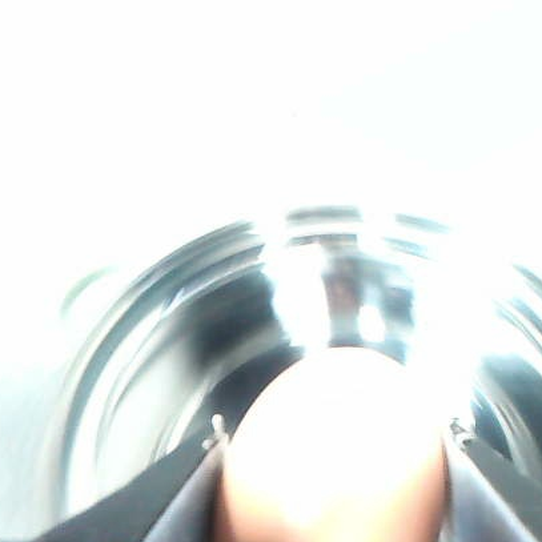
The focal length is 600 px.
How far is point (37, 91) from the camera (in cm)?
52.6
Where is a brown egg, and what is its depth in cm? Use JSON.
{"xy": [330, 498], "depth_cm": 10.1}
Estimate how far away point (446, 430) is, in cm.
13.1
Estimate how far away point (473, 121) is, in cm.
48.7
